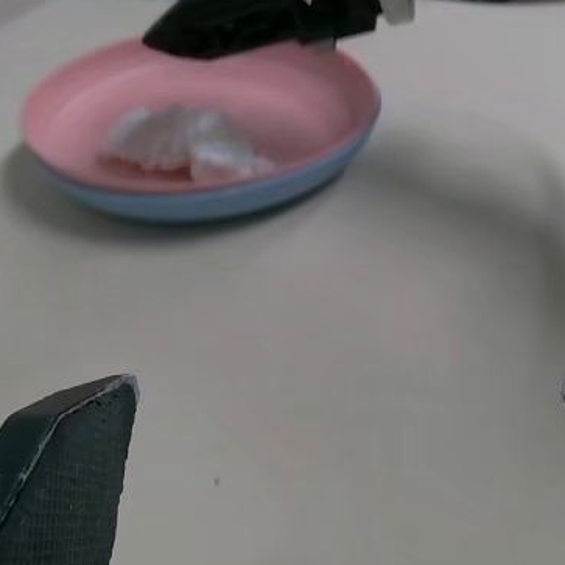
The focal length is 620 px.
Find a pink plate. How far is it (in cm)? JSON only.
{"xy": [263, 115], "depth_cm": 36.8}
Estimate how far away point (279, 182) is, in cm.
28.2
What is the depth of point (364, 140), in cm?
31.5
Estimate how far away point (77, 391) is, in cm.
8.7
